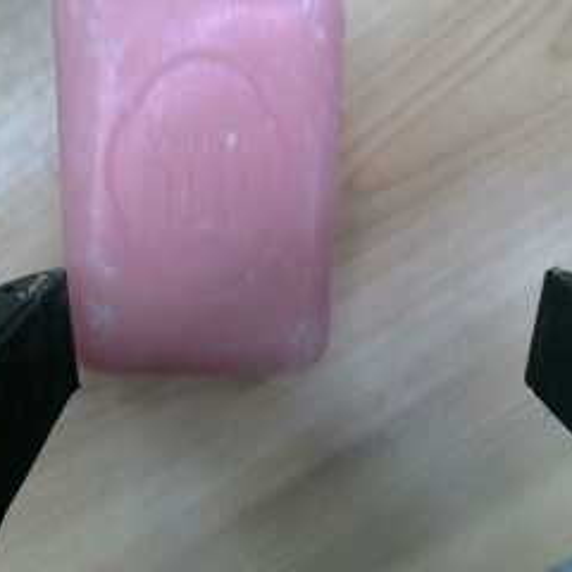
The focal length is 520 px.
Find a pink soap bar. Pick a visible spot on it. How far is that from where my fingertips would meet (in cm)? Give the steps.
Where the fingertips would meet: pixel (294, 295), depth ~ 11.2 cm
Pink soap bar: pixel (201, 77), depth ~ 8.9 cm
Forward = object depth - fingertip depth = 8.9 - 11.2 = -2.3 cm
Right of the fingertips ~ -1.8 cm
Down from the fingertips ~ -3.8 cm
Distance = sqrt(forward**2 + right**2 + down**2) = sqrt((-2.3)**2 + (-1.8)**2 + (-3.8)**2) = 4.8 cm
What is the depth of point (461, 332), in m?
0.134
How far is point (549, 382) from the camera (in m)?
0.093
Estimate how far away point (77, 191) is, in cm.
9.3
